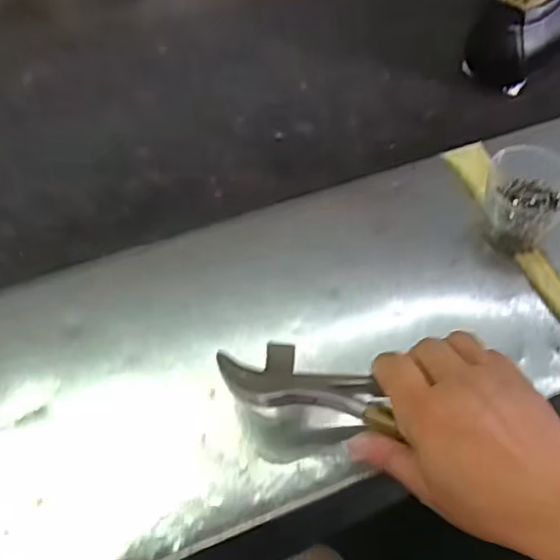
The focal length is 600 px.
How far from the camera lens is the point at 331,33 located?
0.68m

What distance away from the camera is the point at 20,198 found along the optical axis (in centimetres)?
55.8

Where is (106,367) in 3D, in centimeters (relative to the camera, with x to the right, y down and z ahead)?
(-11.0, 6.2, 41.3)

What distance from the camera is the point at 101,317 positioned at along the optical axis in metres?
0.44

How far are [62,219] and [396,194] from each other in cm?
26.8

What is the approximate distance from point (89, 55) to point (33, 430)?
410 millimetres

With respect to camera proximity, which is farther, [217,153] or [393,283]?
[217,153]

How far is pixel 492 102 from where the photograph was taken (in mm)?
609

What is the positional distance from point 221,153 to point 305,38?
6.96 inches

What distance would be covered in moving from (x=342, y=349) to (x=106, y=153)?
0.30 meters

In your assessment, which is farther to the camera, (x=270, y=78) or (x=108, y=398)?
(x=270, y=78)

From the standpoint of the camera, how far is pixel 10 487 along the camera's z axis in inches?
14.45

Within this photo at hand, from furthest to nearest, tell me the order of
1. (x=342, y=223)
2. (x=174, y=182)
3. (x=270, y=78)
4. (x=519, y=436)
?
(x=270, y=78)
(x=174, y=182)
(x=342, y=223)
(x=519, y=436)

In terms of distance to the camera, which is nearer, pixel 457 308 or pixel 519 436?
pixel 519 436

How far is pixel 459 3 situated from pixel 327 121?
0.731ft

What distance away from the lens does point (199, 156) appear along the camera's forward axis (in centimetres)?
57.9

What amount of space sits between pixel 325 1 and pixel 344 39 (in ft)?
0.23

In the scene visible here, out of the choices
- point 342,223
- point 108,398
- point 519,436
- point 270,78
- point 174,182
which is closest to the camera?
point 519,436

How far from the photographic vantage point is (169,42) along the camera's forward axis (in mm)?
682

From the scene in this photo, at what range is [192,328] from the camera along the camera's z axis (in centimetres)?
42.6

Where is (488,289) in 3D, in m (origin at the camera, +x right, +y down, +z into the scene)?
(0.150, 0.008, 0.421)

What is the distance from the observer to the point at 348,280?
0.44 m

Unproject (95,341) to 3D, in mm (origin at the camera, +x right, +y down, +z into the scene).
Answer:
(-119, 47, 425)
